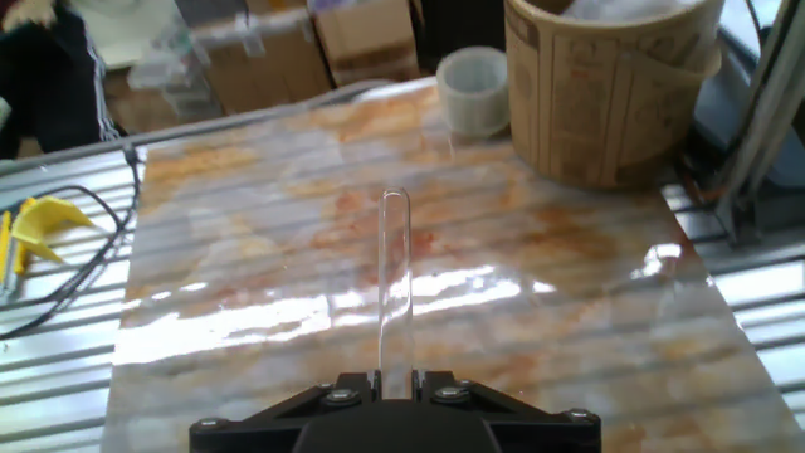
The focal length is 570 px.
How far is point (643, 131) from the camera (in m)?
0.564
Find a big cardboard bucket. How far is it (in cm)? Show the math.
Pixel: (608, 77)
Opposite edges: (510, 93), (697, 93)
Size in pixels = 697 - 510 = 187 px
True size ≈ 18.1 cm
Distance from the camera = focal length · true size / size in pixels = 570 · 18.1 / 187 = 55.2 cm
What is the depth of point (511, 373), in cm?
52.4
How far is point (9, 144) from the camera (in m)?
1.240
